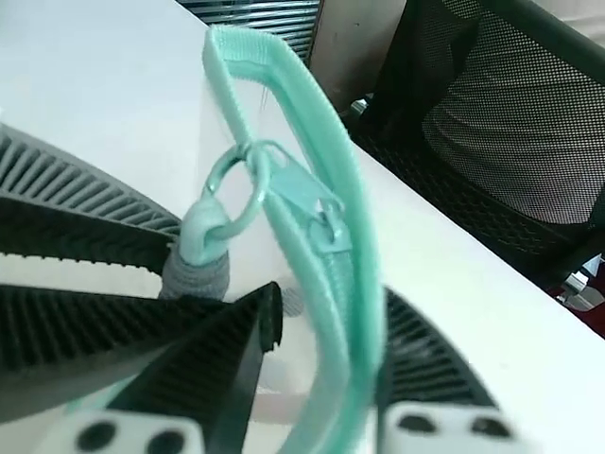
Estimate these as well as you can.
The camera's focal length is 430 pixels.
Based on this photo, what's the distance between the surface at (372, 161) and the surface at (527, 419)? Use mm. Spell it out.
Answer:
Two hundred ninety-six millimetres.
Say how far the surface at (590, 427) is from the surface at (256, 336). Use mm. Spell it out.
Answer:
Three hundred eighty-seven millimetres.
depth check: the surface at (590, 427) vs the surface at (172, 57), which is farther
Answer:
The surface at (172, 57).
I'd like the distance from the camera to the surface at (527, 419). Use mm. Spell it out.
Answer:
Three hundred forty-six millimetres.
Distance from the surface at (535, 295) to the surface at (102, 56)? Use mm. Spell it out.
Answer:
Five hundred thirteen millimetres.
